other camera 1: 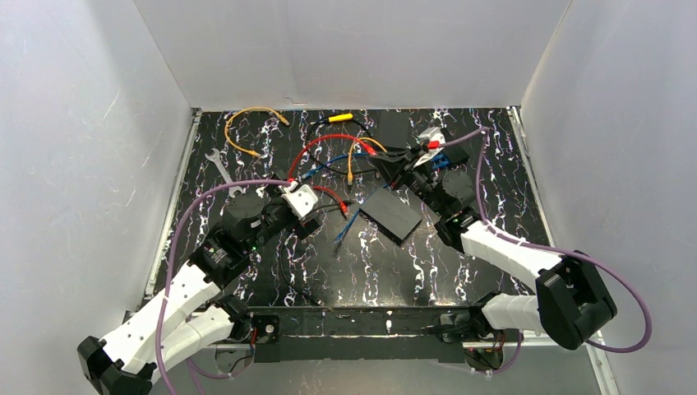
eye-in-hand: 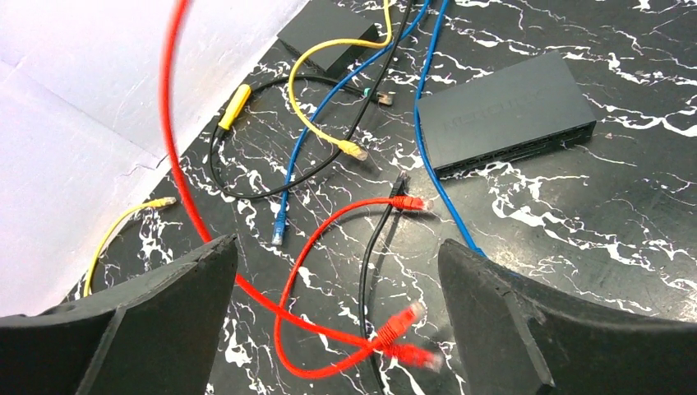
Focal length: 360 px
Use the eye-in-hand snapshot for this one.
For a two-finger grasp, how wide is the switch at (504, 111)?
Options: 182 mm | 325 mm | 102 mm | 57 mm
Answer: 102 mm
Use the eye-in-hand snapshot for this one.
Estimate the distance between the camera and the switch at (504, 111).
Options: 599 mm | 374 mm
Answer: 374 mm
